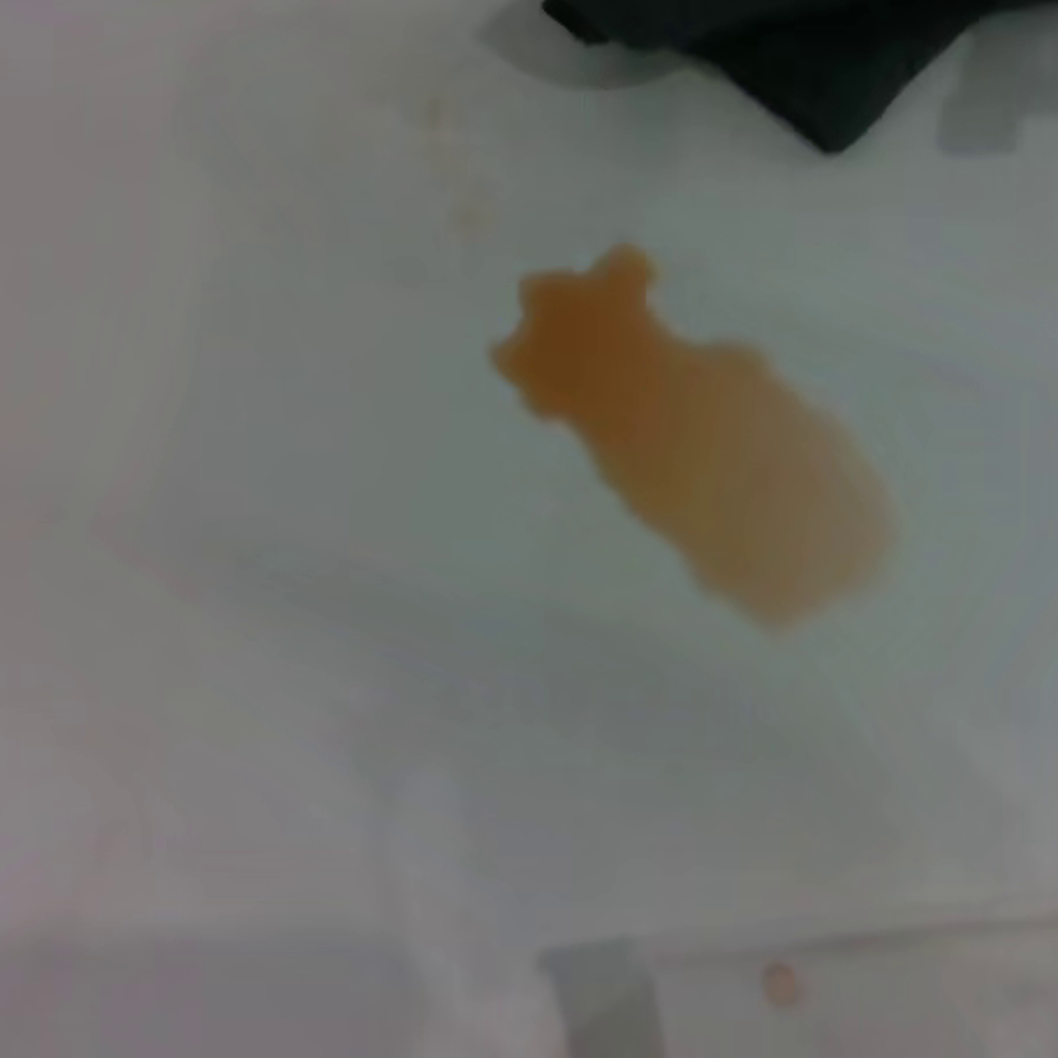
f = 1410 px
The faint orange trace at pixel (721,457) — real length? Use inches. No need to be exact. close to 4 inches
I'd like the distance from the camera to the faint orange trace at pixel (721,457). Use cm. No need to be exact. About 29 centimetres.
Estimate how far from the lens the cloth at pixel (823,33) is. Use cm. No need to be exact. 33 centimetres.
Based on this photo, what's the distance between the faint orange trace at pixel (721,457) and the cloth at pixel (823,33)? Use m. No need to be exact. It comes to 0.11 metres.
